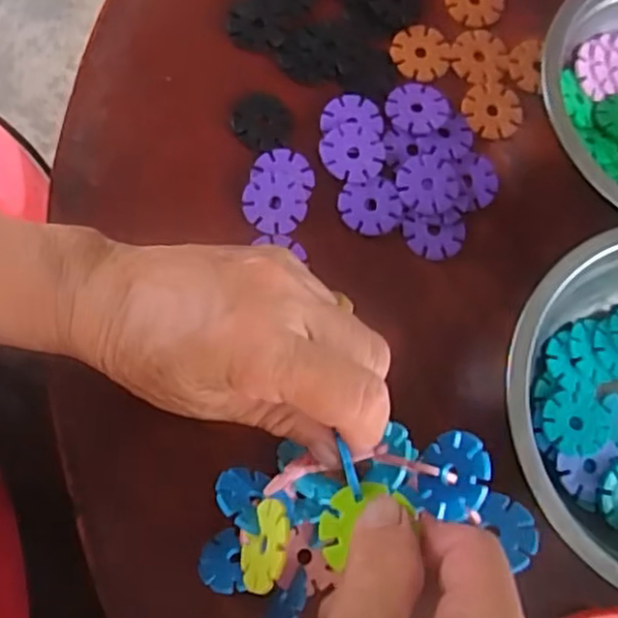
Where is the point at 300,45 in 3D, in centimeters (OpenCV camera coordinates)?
(-0.7, -14.1, 37.3)

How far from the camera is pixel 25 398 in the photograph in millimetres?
361

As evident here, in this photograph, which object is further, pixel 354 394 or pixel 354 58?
pixel 354 58

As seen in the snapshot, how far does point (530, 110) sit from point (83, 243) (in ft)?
0.83

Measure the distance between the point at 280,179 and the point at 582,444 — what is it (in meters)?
0.19

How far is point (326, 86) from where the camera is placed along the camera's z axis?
37.2 centimetres

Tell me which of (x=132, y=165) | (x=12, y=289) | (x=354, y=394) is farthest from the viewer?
(x=132, y=165)

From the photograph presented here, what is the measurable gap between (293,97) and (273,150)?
0.03 metres

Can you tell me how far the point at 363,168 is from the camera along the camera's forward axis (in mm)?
360

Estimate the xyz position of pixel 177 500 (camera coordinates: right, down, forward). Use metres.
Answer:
(-0.063, 0.089, 0.313)

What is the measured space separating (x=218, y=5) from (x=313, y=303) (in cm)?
22.5

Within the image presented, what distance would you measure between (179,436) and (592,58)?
0.29 metres

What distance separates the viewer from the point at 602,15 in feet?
1.26

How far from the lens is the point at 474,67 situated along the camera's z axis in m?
0.39

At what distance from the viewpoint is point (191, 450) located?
1.048 feet

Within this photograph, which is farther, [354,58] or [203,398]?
[354,58]

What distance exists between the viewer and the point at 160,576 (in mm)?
303

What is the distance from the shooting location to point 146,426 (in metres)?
0.32

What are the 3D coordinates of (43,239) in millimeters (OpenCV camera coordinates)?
(-102, -26, 251)

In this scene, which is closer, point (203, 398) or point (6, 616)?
point (203, 398)

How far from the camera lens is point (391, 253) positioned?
0.36 metres

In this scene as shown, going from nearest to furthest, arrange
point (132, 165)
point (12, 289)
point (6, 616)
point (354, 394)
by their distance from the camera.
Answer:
point (354, 394)
point (12, 289)
point (6, 616)
point (132, 165)

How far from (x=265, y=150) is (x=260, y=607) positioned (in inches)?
8.69
